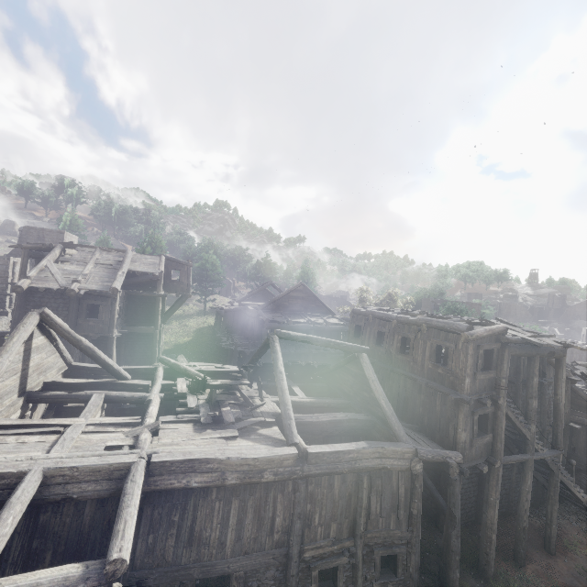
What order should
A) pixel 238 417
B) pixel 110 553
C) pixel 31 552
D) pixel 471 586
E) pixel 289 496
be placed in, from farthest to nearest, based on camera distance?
1. pixel 471 586
2. pixel 238 417
3. pixel 289 496
4. pixel 31 552
5. pixel 110 553

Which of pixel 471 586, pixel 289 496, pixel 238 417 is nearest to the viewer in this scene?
pixel 289 496

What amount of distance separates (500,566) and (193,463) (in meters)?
15.3

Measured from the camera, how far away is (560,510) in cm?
1775

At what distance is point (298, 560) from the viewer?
9250mm

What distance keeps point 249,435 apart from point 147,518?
3565 mm

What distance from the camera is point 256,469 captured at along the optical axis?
893 centimetres

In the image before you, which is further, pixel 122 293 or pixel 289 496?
pixel 122 293

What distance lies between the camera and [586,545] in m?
15.6

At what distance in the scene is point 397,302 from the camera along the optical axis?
1355 inches

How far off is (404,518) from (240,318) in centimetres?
2489

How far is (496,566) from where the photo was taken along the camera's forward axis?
44.2 feet

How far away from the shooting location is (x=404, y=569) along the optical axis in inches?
425

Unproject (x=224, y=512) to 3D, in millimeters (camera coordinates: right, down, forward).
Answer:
(-2037, 6434, 8633)

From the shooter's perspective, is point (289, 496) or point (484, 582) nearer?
point (289, 496)

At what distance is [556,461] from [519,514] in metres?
3.32

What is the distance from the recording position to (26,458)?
7.45 m

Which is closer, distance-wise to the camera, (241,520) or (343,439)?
(241,520)

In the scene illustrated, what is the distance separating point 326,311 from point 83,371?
836 inches

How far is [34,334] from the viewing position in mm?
11102

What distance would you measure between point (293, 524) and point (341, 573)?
9.02 feet

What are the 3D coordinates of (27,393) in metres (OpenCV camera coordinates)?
(-9.85, 3.73, 10.89)

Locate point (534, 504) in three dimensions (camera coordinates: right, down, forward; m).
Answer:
(14.47, 12.71, 17.64)
